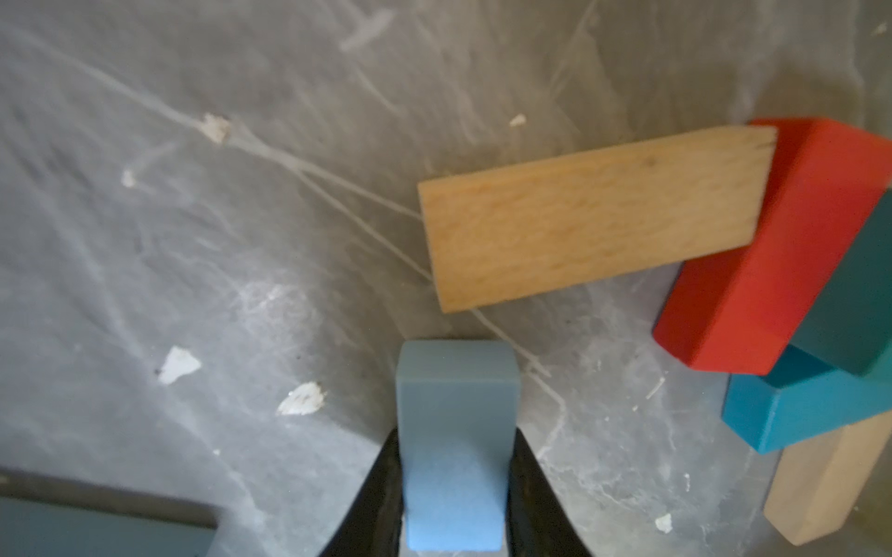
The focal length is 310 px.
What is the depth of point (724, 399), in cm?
11.6
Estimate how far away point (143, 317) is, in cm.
6.9
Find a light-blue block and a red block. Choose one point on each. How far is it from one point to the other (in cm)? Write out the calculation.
Light-blue block: pixel (456, 378), depth ≈ 7.1 cm
Red block: pixel (744, 293), depth ≈ 7.7 cm
Gap in the image plane ≈ 7.4 cm
Depth gap = 7.7 − 7.1 = 0.6 cm
Distance = √(gap in the image plane² + depth gap²) = √(7.4² + 0.6²) = 7.4 cm
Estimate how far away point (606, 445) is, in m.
0.11
